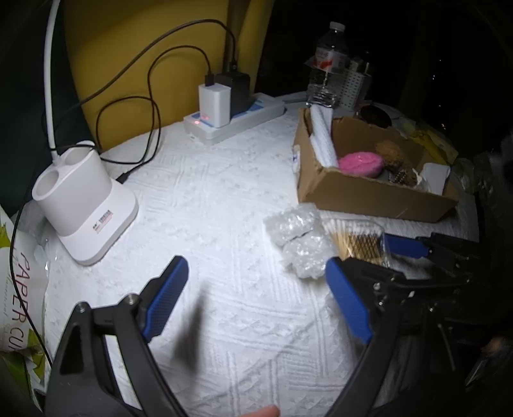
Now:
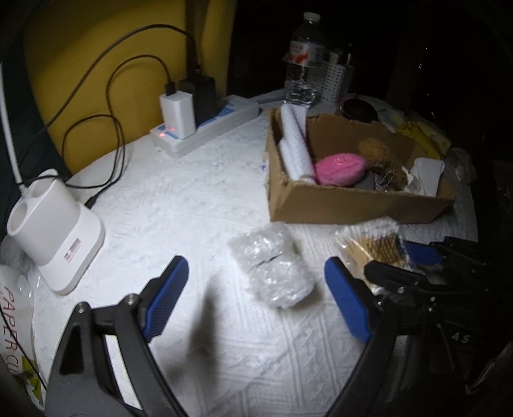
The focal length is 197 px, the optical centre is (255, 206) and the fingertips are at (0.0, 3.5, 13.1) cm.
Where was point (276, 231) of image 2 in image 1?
[308, 210]
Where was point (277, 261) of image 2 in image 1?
[308, 236]
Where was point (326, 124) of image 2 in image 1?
[347, 126]
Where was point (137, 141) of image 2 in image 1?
[169, 126]
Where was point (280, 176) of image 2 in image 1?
[315, 163]
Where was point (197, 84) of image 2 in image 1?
[234, 79]
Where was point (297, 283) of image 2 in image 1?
[326, 255]
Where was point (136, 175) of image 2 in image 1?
[170, 157]
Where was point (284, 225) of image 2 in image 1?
[314, 206]
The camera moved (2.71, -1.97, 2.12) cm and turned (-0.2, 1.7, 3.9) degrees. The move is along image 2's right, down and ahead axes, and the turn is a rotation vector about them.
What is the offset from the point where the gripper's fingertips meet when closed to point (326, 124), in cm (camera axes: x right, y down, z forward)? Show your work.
Match in image 1: (347, 126)
Lens distortion: too large to triangulate
Depth ≈ 23.0 cm
Right of the camera ≈ 9.3 cm
Down from the camera ≈ -10.7 cm
Offset = (right, down, depth) − fingertips = (9.3, -10.7, 23.0) − (0.0, 3.5, 13.1) = (9.3, -14.2, 9.9) cm
Between the fingers? no
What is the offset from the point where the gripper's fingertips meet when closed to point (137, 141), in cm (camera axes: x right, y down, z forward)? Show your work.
Match in image 1: (169, 126)
Lens distortion: too large to triangulate
Depth ≈ 25.8 cm
Right of the camera ≈ -18.6 cm
Down from the camera ≈ -10.3 cm
Offset = (right, down, depth) − fingertips = (-18.6, -10.3, 25.8) − (0.0, 3.5, 13.1) = (-18.6, -13.8, 12.7) cm
Between the fingers? no
